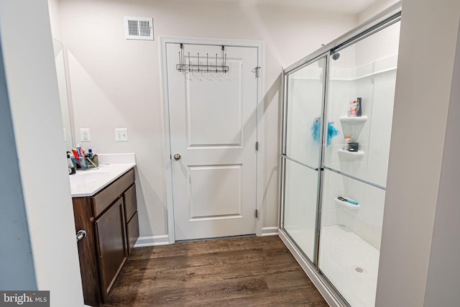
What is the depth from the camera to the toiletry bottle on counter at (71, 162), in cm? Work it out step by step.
Edges: (69, 151), (72, 174)
Actual size parallel to the image plane ≈ 19.4 cm
Size in the image = √((72 − 69)² + (174 − 151)²) = 23 px
Focal length ≈ 220 px
Depth = focal length × actual size / size in the image = 220 × 19.4 / 23 = 185.6 cm
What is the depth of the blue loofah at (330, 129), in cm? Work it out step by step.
Edges: (312, 122), (338, 134)
Actual size parallel to the image plane ≈ 23.9 cm
Size in the image = √((338 − 312)² + (134 − 122)²) = 29 px
Depth = focal length × actual size / size in the image = 220 × 23.9 / 29 = 181.3 cm
